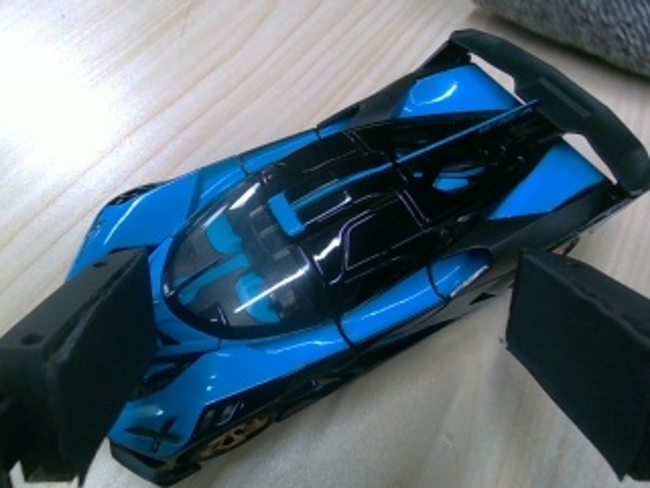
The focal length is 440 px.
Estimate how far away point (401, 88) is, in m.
0.127
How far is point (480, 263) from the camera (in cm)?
10.1
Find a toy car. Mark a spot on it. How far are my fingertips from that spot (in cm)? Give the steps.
Where the fingertips would meet: pixel (326, 273), depth ≈ 11.4 cm
Toy car: pixel (340, 238), depth ≈ 9.8 cm
Ahead = object depth - fingertip depth = 9.8 - 11.4 = -1.6 cm
Right of the fingertips ≈ 0.2 cm
Down from the fingertips ≈ -0.9 cm
Straight-line distance = sqrt(ahead^2 + right^2 + down^2) = sqrt((-1.6)^2 + 0.2^2 + (-0.9)^2) = 1.8 cm
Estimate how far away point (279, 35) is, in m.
0.188
